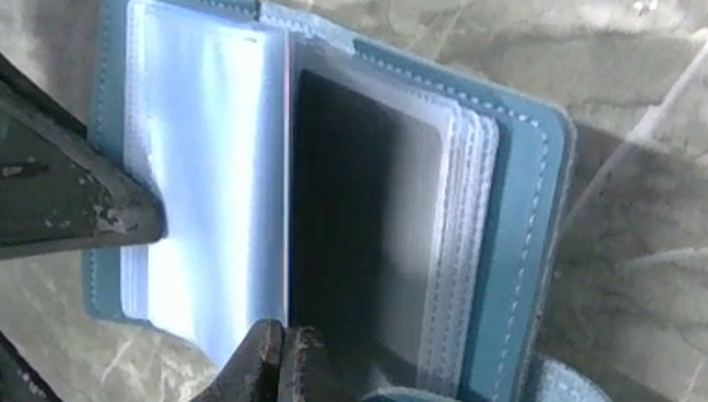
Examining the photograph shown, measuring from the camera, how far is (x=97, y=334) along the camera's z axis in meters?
0.295

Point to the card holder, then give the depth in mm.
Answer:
[514, 228], 134 mm

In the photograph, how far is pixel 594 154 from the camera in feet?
0.458

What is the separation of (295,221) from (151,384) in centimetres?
12.3

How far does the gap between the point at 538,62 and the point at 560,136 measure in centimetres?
2.5

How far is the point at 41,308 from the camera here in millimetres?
331

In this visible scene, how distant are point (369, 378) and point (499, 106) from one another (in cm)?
7.0

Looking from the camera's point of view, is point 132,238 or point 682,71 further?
point 132,238

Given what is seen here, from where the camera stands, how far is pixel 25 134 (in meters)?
0.214

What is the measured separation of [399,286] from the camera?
0.158 meters

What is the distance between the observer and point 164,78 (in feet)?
0.682

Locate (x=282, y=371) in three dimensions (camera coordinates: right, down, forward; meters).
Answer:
(-0.011, 0.026, 0.121)

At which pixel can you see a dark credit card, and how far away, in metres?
(366, 228), 0.164 metres

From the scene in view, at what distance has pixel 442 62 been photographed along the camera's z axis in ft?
0.521

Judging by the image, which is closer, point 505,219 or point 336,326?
point 505,219

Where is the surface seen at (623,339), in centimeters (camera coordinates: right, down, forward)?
(4.7, 2.4, 14.2)

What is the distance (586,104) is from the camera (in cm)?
13.9

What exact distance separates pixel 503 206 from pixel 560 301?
0.027 m

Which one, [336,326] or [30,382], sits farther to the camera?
[30,382]
